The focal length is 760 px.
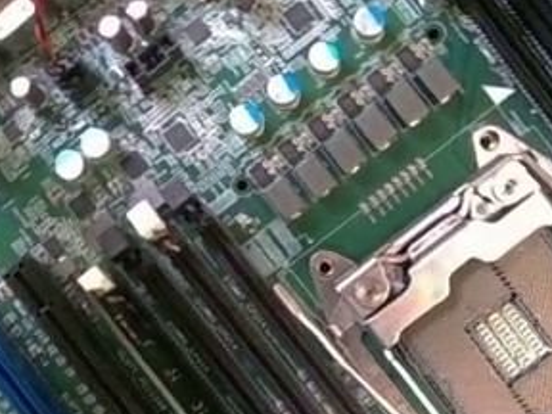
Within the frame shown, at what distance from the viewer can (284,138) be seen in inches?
8.41

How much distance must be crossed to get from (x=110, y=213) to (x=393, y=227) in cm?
7.9

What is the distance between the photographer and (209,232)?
0.676ft

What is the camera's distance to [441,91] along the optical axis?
206mm

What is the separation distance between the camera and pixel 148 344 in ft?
0.649

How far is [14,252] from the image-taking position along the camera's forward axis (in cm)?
21.4

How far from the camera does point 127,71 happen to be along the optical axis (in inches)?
8.06

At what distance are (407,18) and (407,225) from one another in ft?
0.185

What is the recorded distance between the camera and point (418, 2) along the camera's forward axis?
0.215m

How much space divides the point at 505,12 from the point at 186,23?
8.6cm

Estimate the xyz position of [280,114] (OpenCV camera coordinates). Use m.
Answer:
(0.001, -0.025, 0.214)

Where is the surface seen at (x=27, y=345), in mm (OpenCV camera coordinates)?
(-71, 40, 212)

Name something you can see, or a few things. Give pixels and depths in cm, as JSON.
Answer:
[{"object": "CPU socket", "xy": [514, 349], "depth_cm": 20.6}]

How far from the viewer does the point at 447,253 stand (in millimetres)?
201

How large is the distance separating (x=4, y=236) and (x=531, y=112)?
0.495 ft
